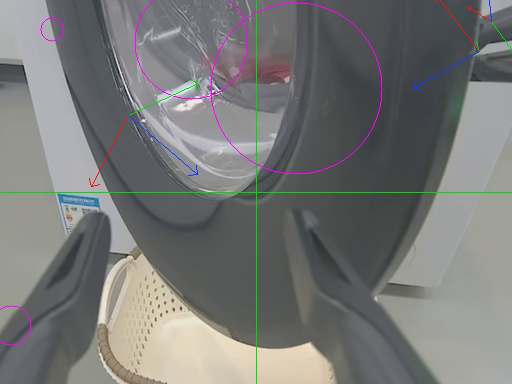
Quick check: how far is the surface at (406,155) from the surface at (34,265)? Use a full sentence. A string stretched from the surface at (406,155) to the surface at (34,265) would measure 54.2 cm.
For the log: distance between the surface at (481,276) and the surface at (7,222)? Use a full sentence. A string stretched from the surface at (481,276) to the surface at (7,222) would measure 68.4 cm.
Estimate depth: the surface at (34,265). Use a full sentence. The z-distance from the camera to the surface at (34,265) is 56.0 cm.
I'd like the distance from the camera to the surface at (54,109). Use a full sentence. The distance between the lens and the surface at (54,109) is 48.4 cm.
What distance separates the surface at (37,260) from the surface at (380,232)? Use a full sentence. Measured point to point, the surface at (37,260) and the surface at (380,232) are 52.5 cm apart.
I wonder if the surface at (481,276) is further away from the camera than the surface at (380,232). Yes
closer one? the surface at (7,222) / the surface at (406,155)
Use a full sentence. Of the surface at (7,222) and the surface at (406,155), nearest the camera position is the surface at (406,155).
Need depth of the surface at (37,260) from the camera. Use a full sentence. The depth of the surface at (37,260) is 56.5 cm.
